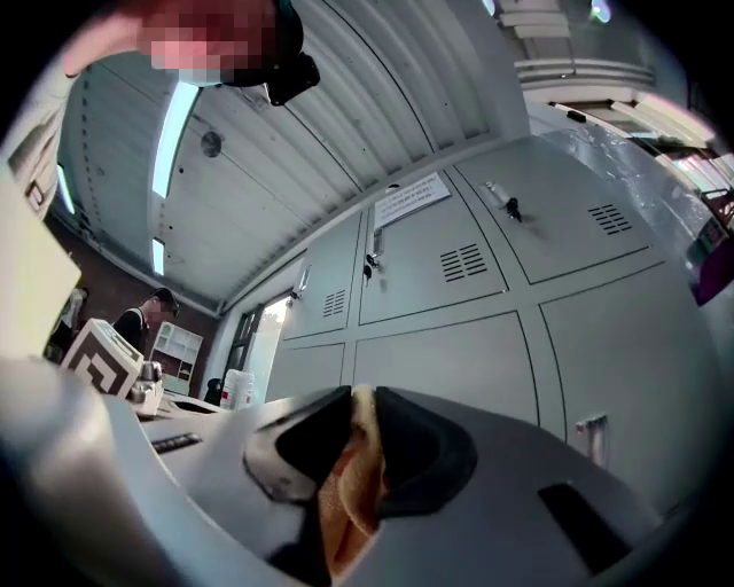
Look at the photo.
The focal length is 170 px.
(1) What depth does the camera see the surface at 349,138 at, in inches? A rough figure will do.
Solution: 42in
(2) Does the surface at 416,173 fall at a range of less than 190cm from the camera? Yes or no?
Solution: yes
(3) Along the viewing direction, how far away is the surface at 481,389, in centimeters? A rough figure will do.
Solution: 17cm
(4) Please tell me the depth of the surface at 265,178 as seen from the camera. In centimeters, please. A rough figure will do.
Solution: 131cm
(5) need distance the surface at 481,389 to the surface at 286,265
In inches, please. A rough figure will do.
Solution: 91in
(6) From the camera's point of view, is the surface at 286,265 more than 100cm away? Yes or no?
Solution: yes
